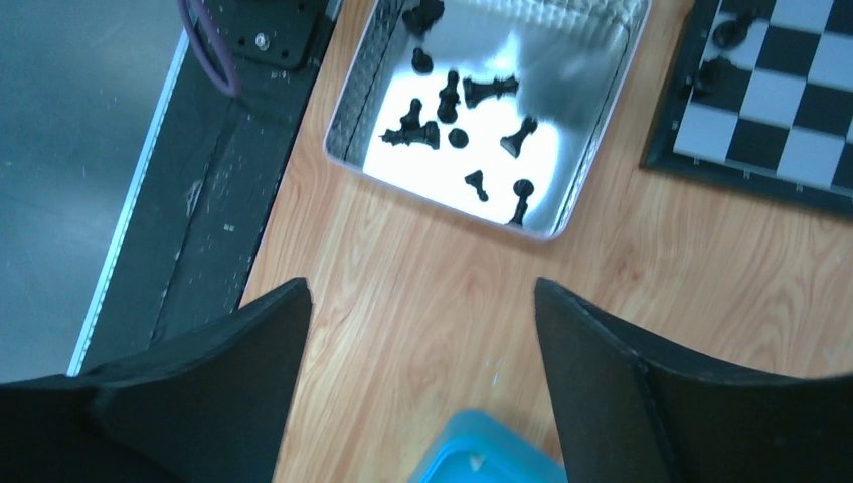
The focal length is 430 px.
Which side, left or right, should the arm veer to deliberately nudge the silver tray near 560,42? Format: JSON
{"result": "right"}
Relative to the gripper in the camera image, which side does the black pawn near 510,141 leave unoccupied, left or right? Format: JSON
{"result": "left"}
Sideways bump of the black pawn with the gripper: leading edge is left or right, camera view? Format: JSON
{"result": "right"}
